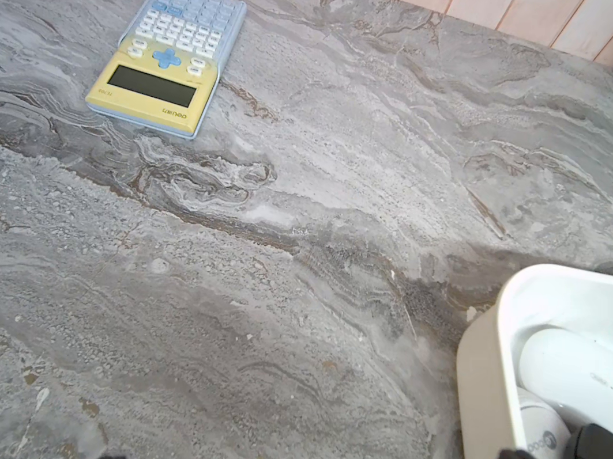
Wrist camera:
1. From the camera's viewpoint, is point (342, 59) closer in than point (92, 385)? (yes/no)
No
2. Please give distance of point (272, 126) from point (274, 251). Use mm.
About 110 mm apart.
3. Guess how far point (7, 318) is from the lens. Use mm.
About 209 mm.
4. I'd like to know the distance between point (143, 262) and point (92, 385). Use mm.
Just about 70 mm.
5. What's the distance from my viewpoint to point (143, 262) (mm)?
Point (143, 262) sits about 241 mm away.
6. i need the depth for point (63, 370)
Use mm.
About 201 mm.
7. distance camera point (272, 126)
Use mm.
Roughly 321 mm.
